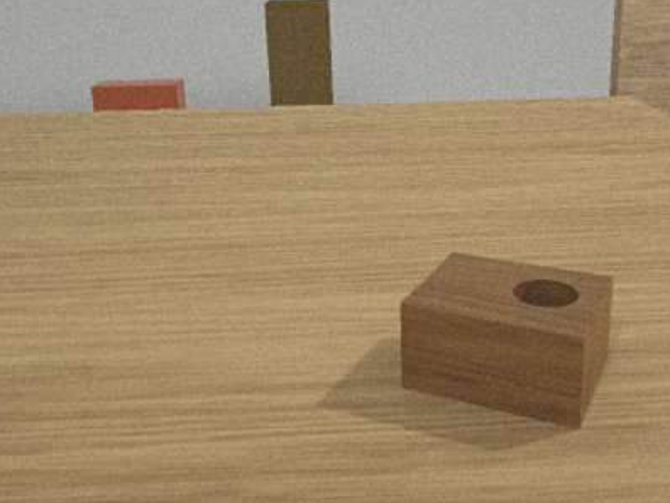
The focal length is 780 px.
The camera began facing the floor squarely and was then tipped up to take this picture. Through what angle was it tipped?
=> 68°
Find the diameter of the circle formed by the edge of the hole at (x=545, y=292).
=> 0.9 inches
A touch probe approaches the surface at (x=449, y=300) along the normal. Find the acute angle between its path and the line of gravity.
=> 0°
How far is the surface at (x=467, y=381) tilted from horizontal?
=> 90°
